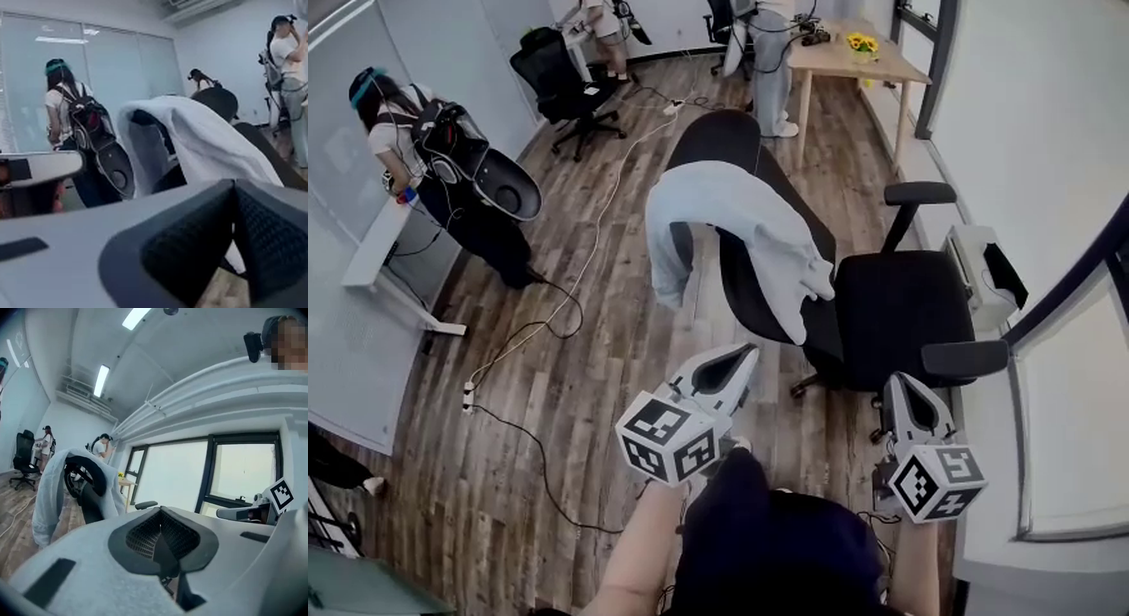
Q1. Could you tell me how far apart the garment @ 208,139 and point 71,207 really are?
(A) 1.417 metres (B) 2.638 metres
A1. (B) 2.638 metres

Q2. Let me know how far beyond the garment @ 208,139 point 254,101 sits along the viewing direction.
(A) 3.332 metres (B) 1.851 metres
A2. (A) 3.332 metres

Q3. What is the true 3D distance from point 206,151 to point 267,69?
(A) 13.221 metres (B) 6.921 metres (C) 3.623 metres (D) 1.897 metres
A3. (D) 1.897 metres

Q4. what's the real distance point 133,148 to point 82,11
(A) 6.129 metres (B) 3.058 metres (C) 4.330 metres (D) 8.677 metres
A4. (B) 3.058 metres

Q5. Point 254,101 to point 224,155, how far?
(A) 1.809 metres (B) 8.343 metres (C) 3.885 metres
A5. (C) 3.885 metres

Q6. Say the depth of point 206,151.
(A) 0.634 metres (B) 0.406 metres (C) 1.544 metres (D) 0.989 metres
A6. (B) 0.406 metres

